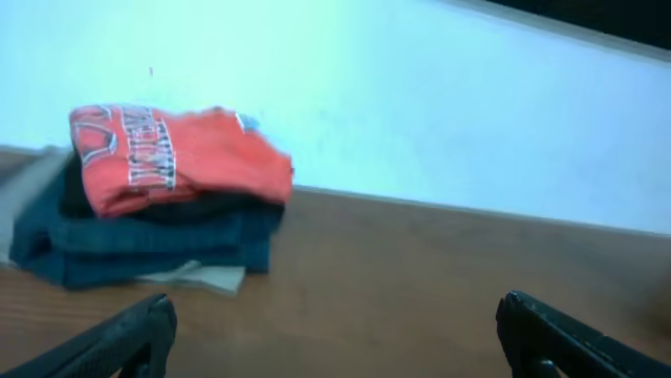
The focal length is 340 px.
Input: how far to the red fabric at (159, 155) from the fingertips
Report lengths in cm.
Output: 33.0 cm.
Input: How much more must the gripper move forward for its fingers to be level with the black garment at (175, 213)? Report lengths in cm.
Output: 24.2 cm.
Input: teleop check: sideways distance from claw to the black garment at (175, 213)? Report lengths in cm.
Output: 17.3 cm to the left.
